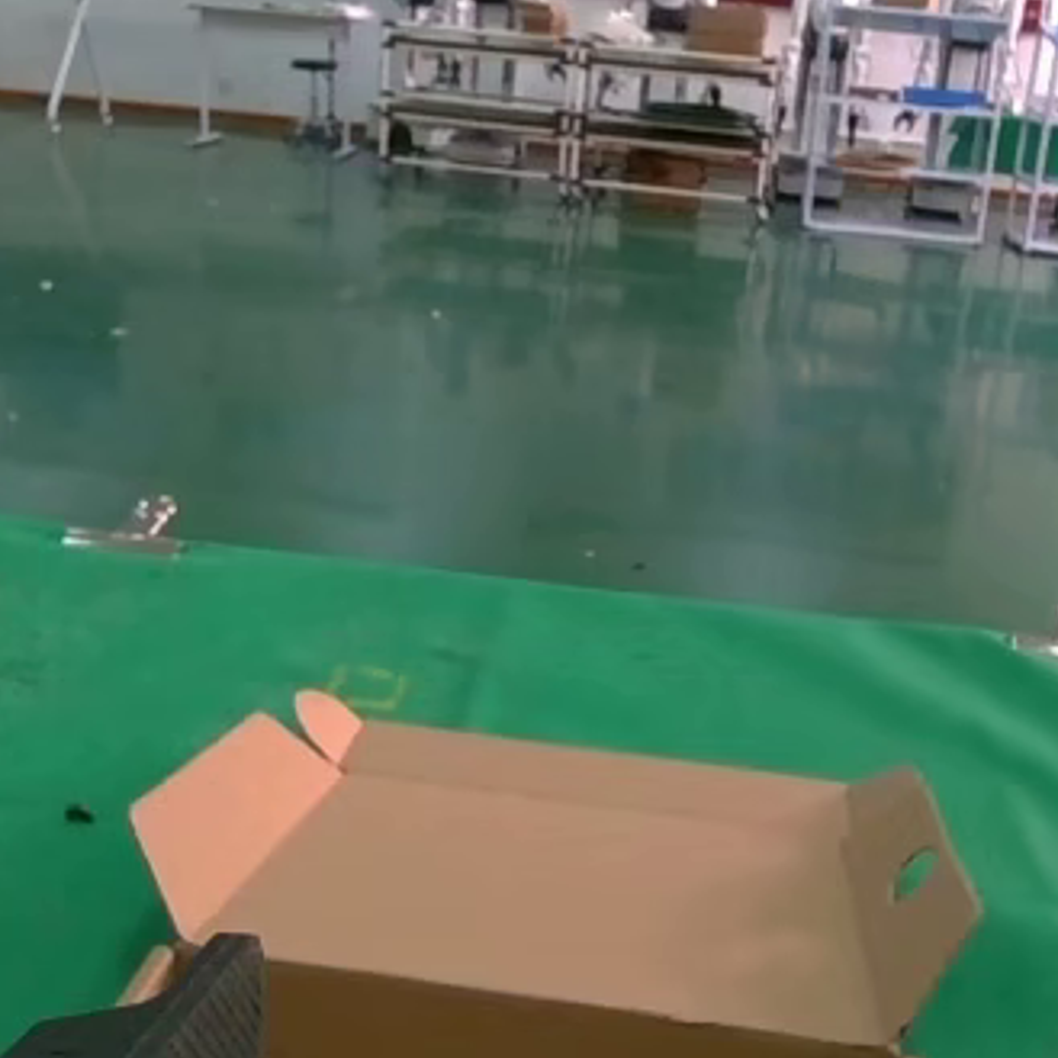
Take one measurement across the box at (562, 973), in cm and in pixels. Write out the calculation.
Actual size ≈ 25.6 cm
Edge pixels: (173, 923), (916, 1019)
Size in the image = √((916 − 173)² + (1019 − 923)²) = 749 px
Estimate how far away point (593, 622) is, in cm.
75.0
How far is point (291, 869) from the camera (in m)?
0.50
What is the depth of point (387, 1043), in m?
0.40
